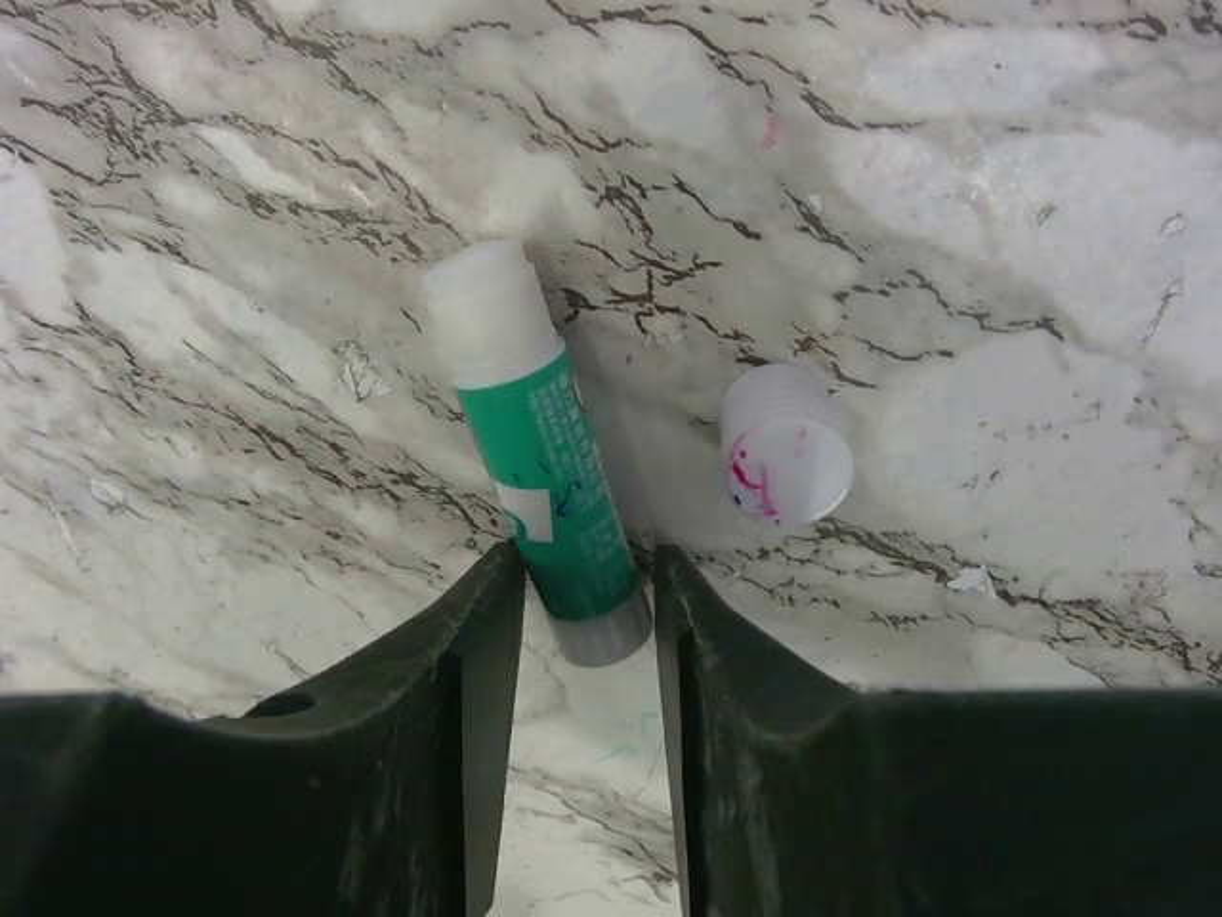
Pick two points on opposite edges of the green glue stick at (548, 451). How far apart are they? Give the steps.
Physical size ≈ 1.8 cm
Opposite edges: (491, 474), (593, 435)
Size in the image = sqrt((593 - 491)^2 + (474 - 435)^2) = 109 px
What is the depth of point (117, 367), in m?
0.142
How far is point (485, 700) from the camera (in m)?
0.107
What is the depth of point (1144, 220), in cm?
11.1
